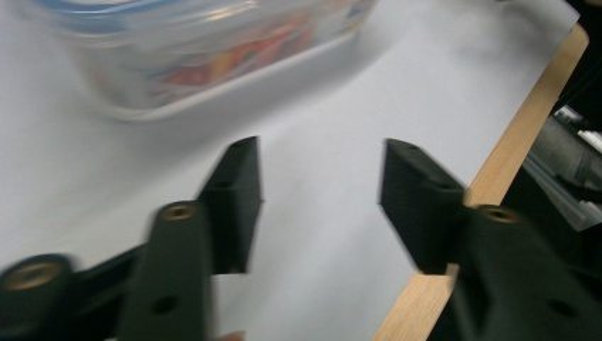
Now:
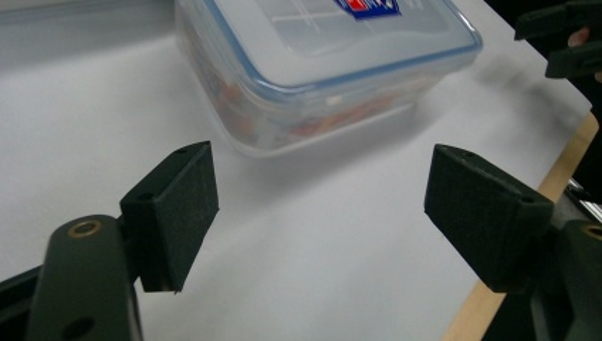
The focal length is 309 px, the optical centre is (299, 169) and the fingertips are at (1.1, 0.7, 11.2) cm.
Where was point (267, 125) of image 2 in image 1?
[124, 75]
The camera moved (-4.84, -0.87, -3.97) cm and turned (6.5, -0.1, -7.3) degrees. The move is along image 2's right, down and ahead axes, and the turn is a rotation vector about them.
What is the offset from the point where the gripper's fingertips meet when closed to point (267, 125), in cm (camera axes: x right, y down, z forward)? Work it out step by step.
In image 1: (124, 75)
Lens distortion: small
With the camera's turn undone = (124, 75) rotated by (-6.5, 0.1, 7.3) degrees = (141, 92)
Parallax in x = 141 - 267 = -126 px
Pixels from centre = 141 - 299 = -158 px
Depth = (focal length * move right - pixels from centre * move ahead) / parallax = (309 * (-4.84) - (-158) * (-3.97)) / (-126) = (-1495.56 - 627.26) / (-126) = -2122.82 / (-126) = 16.8 cm
Right of the camera = (x - centre x) * depth / focal length = (267 - 299) * 16.8 / 309 = -1.7 cm
Down from the camera = (y - centre y) * depth / focal length = (125 - 169) * 16.8 / 309 = -2.4 cm
From the fingertips = (right, down, depth) - fingertips = (-1.7, -2.4, 16.8) - (1.1, 0.7, 11.2) = (-2.8, -3.1, 5.6) cm
Would the fingertips close on that exact spot? no
